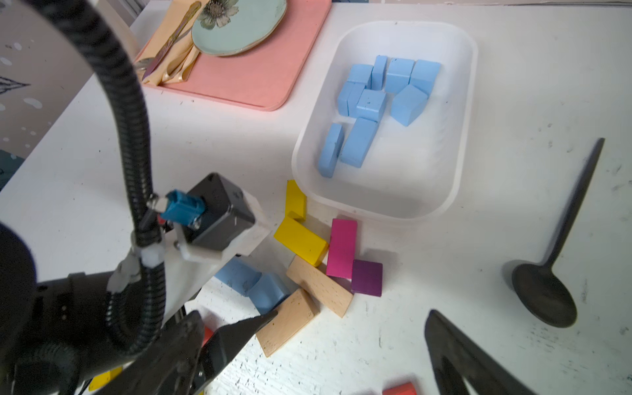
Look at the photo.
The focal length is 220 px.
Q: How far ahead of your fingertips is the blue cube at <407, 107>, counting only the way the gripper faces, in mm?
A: About 230 mm
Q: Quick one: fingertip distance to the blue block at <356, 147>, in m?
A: About 0.227 m
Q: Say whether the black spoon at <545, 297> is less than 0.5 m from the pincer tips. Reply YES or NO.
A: YES
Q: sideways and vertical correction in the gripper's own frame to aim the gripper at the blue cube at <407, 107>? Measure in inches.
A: Right: 4.4 in, up: 2.2 in
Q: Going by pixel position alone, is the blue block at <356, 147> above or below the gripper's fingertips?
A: Above
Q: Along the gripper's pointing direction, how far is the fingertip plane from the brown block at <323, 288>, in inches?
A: About 4.3 in
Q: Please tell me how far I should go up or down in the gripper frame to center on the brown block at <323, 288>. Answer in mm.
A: Down: 102 mm
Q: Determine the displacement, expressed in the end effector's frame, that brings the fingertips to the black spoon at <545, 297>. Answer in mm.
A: Right: 203 mm, down: 75 mm, forward: 77 mm
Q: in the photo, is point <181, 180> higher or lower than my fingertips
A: Higher
